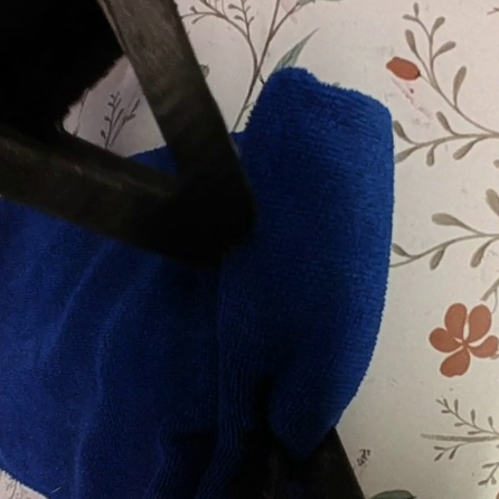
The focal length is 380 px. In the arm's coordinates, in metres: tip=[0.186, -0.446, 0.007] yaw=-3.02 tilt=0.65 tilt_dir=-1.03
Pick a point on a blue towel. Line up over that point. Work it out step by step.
Blue towel: at (105, 366)
Where the gripper would land: (298, 439)
Gap right in the picture ≈ -0.069 m
Gap up in the picture ≈ 0.013 m
Picture right, in the arm's axes = (cos(yaw), sin(yaw)) = (cos(-3.02), sin(-3.02)) = (-0.993, -0.121)
Picture up, in the arm's axes = (-sin(yaw), cos(yaw)) = (0.121, -0.993)
Move = gap right * picture right + gap up * picture up = -0.069 * (-0.993, -0.121) + 0.013 * (0.121, -0.993) = (0.070, -0.005) m
Goal = tip + move = (0.186, -0.446) + (0.070, -0.005) = (0.256, -0.451) m
Length of the move = sqrt(0.070^2 + (-0.005)^2) = 0.070 m
Lined up already (within 0.02 m)? 0.070 >= 0.02, so no
